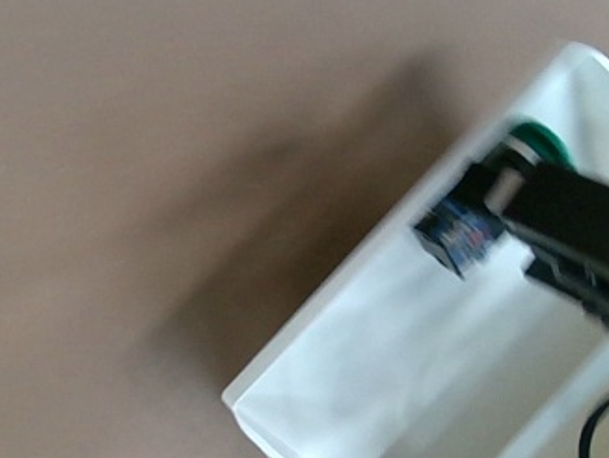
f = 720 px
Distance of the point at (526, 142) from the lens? Its depth is about 37.2 cm.
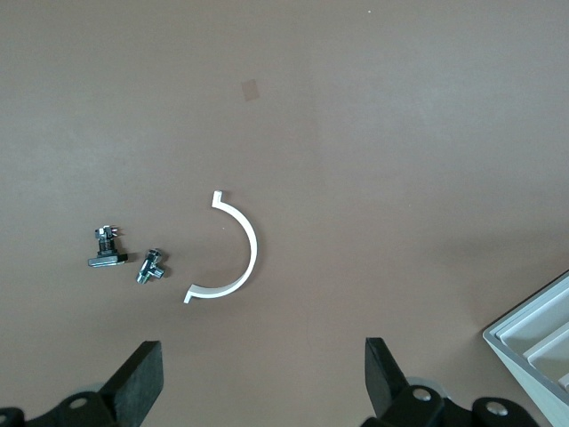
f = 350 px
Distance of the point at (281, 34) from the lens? Its depth is about 52.9 cm.
